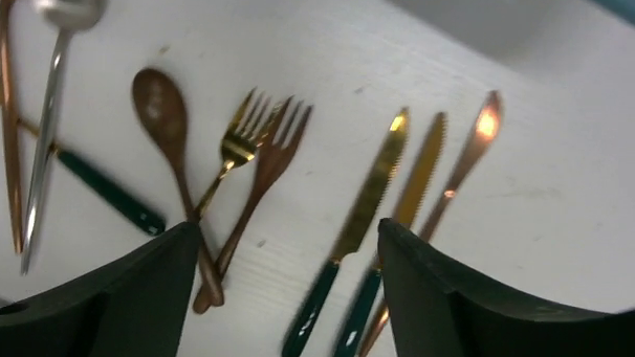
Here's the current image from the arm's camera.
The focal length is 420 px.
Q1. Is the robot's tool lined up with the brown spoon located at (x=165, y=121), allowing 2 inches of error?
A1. no

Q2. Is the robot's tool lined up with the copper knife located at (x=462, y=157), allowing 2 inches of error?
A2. no

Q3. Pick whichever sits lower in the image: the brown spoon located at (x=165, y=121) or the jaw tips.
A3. the jaw tips

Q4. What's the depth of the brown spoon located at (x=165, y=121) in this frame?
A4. 10.3 inches

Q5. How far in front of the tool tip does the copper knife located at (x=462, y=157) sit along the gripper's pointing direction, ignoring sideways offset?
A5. 4.2 inches

